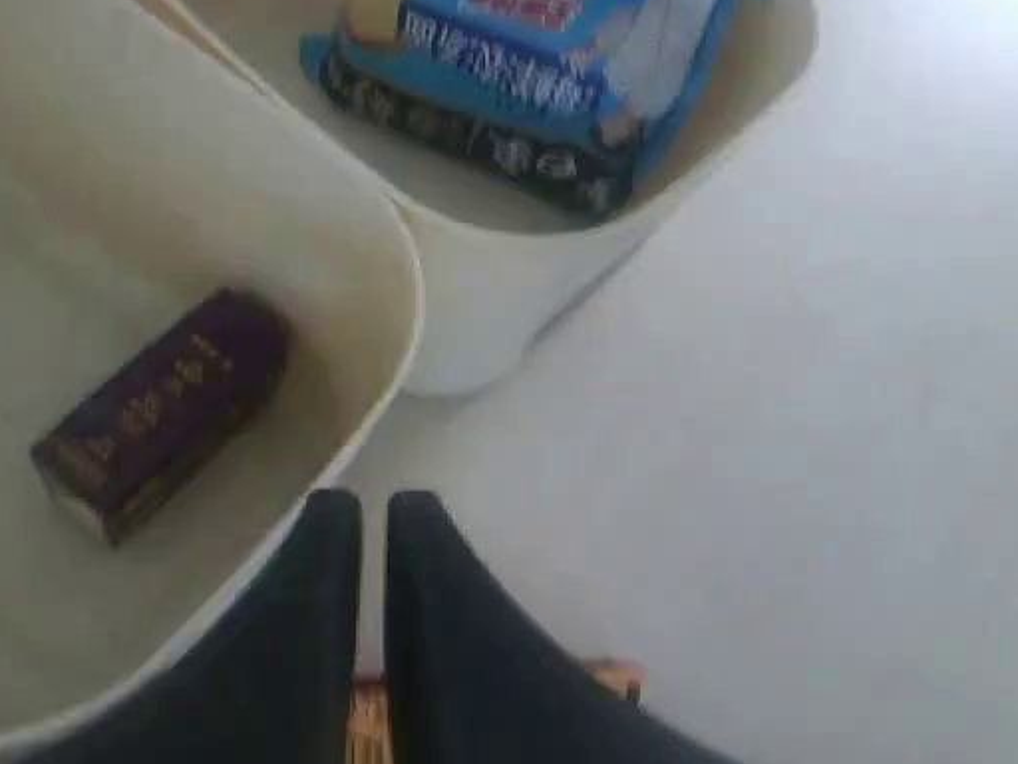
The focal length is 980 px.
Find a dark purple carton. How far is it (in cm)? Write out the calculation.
Location: (164, 414)
Endpoints: (73, 497), (278, 311)
Size in pixels = sqrt((278 - 73)^2 + (497 - 311)^2) = 277 px
Physical size ≈ 9.3 cm
Depth = focal length * physical size / size in pixels = 980 * 9.3 / 277 = 32.9 cm
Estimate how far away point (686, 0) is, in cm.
32.7
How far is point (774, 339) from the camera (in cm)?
43.1
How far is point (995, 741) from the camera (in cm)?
36.3
